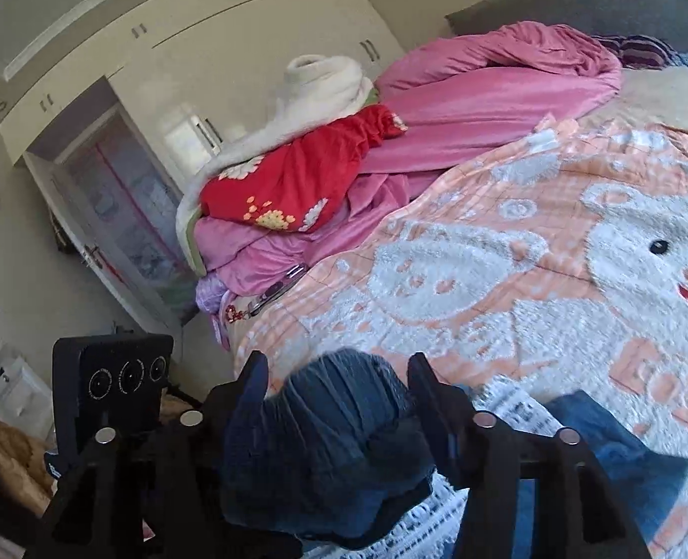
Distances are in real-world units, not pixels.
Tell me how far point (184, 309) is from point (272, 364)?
2.63 metres

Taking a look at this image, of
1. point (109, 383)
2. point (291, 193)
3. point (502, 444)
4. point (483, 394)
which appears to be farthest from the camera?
point (291, 193)

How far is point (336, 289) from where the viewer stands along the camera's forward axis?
1.616 ft

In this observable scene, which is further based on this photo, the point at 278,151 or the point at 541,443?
the point at 278,151

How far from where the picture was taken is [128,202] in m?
2.25

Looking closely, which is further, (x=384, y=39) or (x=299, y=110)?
(x=384, y=39)

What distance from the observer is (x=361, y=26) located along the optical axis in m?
2.05

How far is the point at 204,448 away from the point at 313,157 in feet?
2.08

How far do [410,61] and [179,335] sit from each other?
8.206 ft

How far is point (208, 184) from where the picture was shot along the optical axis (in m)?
0.70

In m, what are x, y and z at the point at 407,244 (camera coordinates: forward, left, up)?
(0.438, -0.092, 0.050)

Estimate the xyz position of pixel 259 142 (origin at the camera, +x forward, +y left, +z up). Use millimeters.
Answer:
(686, 207, 338)

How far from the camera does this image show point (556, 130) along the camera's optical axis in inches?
19.26

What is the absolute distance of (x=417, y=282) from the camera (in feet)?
1.29

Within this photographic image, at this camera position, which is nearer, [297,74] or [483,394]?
[483,394]

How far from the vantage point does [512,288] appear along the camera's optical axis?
0.936ft

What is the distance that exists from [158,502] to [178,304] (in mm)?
3076

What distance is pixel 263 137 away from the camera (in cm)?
68.4

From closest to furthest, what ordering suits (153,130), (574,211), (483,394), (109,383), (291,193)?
(109,383) < (483,394) < (574,211) < (291,193) < (153,130)

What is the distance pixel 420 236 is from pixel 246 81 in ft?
6.99

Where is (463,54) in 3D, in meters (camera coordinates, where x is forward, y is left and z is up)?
(0.558, -0.295, 0.547)

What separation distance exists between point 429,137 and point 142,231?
2.74m

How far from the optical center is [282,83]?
701mm
